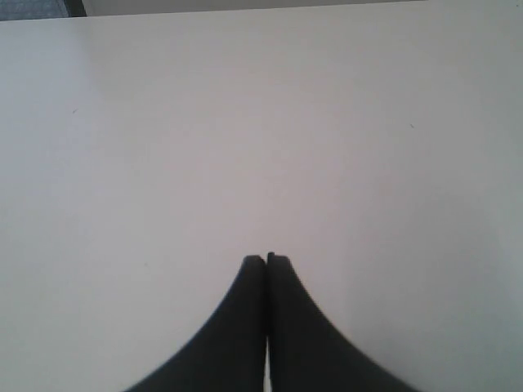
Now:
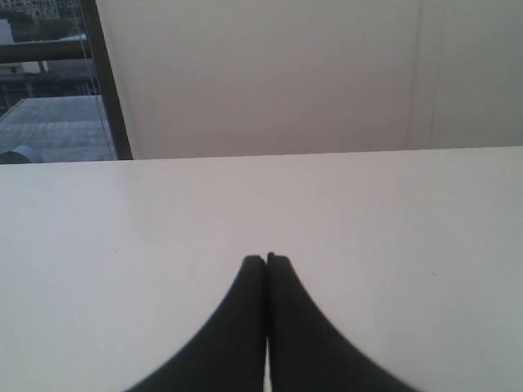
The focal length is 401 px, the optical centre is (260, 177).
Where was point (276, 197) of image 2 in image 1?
[248, 57]
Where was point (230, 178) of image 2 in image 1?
[197, 38]
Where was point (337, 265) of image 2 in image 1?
[312, 125]
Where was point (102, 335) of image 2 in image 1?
[64, 197]
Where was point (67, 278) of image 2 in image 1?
[20, 143]
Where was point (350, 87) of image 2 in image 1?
out of view
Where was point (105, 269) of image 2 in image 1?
[62, 134]
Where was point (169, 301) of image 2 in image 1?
[134, 164]
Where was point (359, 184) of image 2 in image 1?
[340, 42]
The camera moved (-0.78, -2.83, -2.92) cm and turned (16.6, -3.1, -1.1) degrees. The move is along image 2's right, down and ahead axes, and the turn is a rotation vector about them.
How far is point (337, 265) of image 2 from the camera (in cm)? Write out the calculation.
Match in image 1: (312, 125)
Lens distortion: small
With the camera's turn undone = (312, 125) rotated by (-16.6, 3.1, 1.1) degrees = (335, 243)
Shift in y = 243 − 265 = -22 px
Pixels from centre = 243 − 177 = 66 px
Depth = (focal length × move down − pixels from centre × move ahead) ÷ shift = (401 × (-2.83) − 66 × (-2.92)) ÷ (-22) = (-1134.83 − (-192.72)) ÷ (-22) = -942.11 ÷ (-22) = 42.8 cm
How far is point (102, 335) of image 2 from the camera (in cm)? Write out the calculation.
Match in image 1: (64, 197)
Lens distortion: small
With the camera's turn undone = (64, 197) rotated by (-16.6, 3.1, 1.1) degrees = (79, 313)
Shift in x = 79 − 102 = -23 px
Pixels from centre = 79 − 260 = -181 px
Depth = (focal length × move right − pixels from centre × move ahead) ÷ shift = (401 × (-0.78) − (-181) × (-2.92)) ÷ (-23) = (-312.78 − 528.52) ÷ (-23) = -841.3 ÷ (-23) = 36.6 cm
